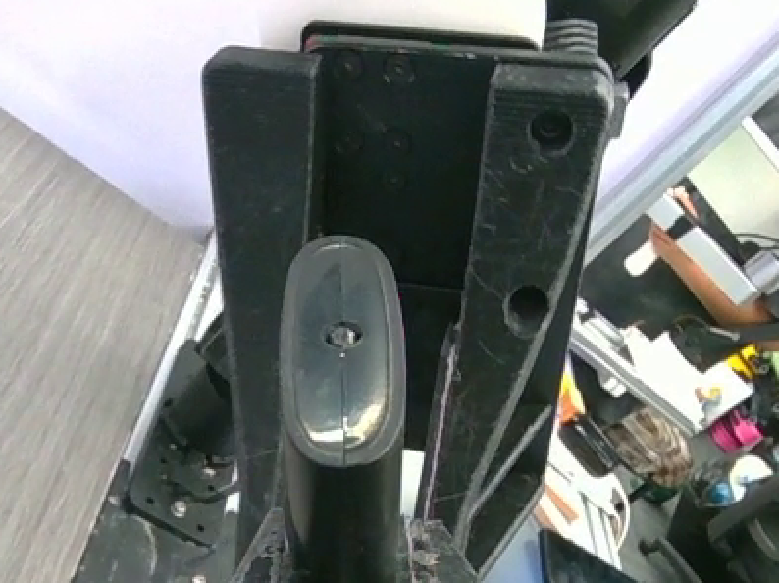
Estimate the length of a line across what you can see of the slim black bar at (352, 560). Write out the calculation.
Actual size ≈ 1.3 cm
Edges: (297, 560), (401, 560)
Size in pixels = 401 - 297 = 104 px
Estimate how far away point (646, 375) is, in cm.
145.0
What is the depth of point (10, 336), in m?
0.592
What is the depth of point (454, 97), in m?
0.165
